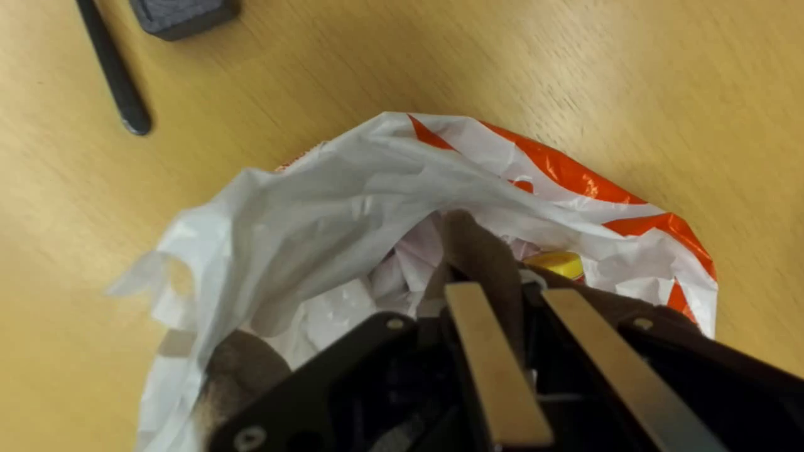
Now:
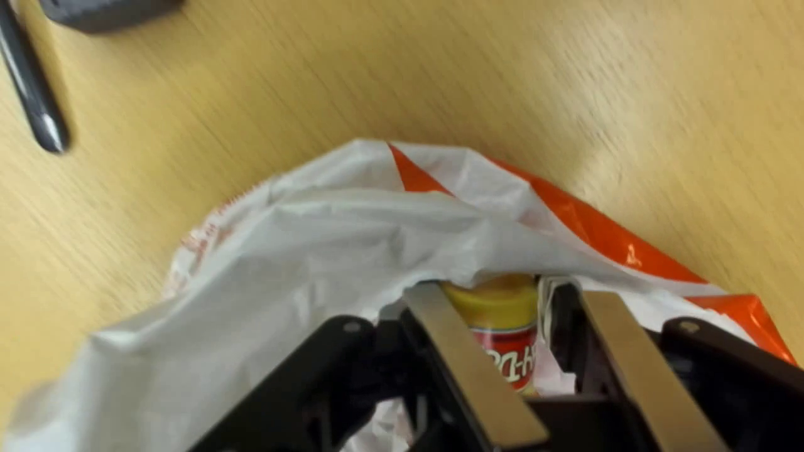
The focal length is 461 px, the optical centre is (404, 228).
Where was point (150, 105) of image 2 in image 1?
[215, 93]
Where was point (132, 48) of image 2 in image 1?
[200, 49]
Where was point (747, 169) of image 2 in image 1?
[675, 120]
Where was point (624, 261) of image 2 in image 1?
[583, 192]
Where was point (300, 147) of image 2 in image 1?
[336, 121]
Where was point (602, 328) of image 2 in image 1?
on the gripper
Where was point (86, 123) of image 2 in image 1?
[164, 111]
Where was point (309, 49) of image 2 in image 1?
[341, 43]
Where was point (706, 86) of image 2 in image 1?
[642, 58]
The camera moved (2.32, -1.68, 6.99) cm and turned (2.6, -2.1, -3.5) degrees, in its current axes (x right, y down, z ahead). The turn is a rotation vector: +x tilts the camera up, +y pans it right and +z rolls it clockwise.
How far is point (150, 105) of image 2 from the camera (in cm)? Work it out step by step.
In image 1: (215, 93)
Lens distortion: small
Corrected for the turn = (215, 93) rotated by (-2.6, 2.1, 3.5) degrees = (244, 107)
Disparity in x = 244 − 150 = 94 px
Pixels from centre = 244 − 404 = -160 px
Depth = (focal length × move right − pixels from centre × move ahead) ÷ disparity = (461 × 2.32 − (-160) × 6.99) ÷ 94 = (1069.52 − (-1118.4)) ÷ 94 = 2187.92 ÷ 94 = 23.3 cm
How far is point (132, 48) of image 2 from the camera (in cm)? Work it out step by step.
In image 1: (200, 49)
Lens distortion: small
Corrected for the turn = (200, 49) rotated by (-2.6, 2.1, 3.5) degrees = (233, 64)
Disparity in x = 233 − 132 = 101 px
Pixels from centre = 233 − 404 = -171 px
Depth = (focal length × move right − pixels from centre × move ahead) ÷ disparity = (461 × 2.32 − (-171) × 6.99) ÷ 101 = (1069.52 − (-1195.29)) ÷ 101 = 2264.81 ÷ 101 = 22.4 cm
